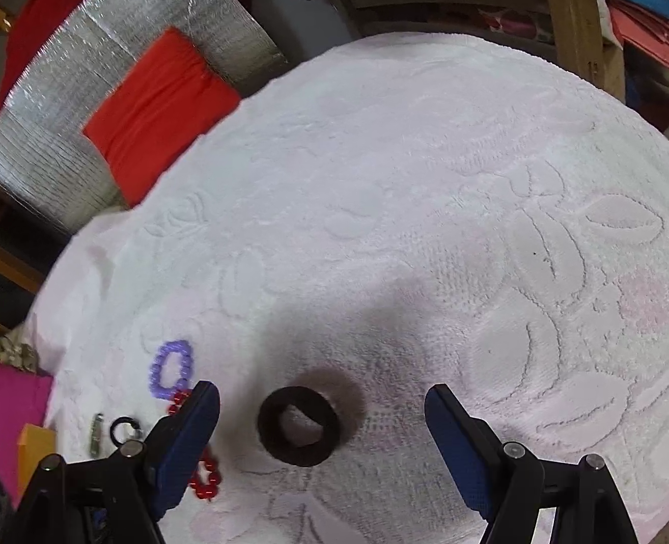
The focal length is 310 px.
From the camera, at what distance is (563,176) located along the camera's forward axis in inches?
5.95

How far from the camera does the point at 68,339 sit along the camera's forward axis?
0.518m

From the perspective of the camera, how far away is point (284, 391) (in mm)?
159

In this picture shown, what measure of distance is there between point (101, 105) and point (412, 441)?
1061 mm

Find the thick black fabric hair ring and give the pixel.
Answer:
(297, 424)

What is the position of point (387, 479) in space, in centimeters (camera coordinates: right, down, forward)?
(2.6, 9.5, 12.0)

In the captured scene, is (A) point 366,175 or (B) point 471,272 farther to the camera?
(A) point 366,175

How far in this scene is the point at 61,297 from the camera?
0.514 metres

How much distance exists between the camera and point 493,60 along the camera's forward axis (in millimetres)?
244

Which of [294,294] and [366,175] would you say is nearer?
[294,294]

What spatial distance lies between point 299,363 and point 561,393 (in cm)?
14.0

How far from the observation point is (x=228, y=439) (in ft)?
0.547

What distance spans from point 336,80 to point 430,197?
0.269 meters

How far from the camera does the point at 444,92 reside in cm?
24.2

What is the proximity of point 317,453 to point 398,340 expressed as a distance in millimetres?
70

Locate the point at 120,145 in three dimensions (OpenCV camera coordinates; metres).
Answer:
(-0.572, -0.362, 0.656)

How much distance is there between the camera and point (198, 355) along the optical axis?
21.5 cm
